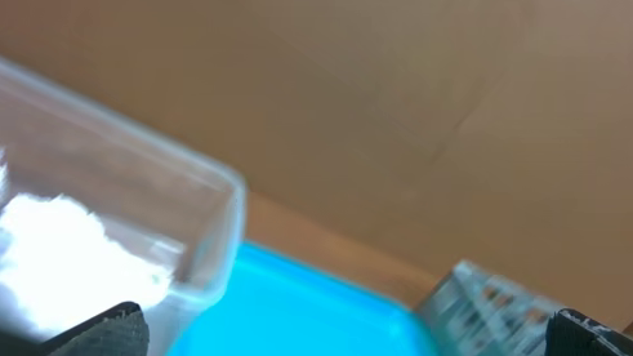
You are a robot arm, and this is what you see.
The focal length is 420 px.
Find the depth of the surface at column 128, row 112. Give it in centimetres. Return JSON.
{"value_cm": 59.0}
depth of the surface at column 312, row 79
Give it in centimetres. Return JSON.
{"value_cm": 58.2}
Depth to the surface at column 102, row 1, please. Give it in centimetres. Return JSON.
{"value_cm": 52.6}
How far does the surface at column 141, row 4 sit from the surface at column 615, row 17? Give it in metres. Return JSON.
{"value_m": 0.647}
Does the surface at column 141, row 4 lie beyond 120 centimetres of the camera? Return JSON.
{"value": false}
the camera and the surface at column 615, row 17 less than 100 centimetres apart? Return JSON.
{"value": true}
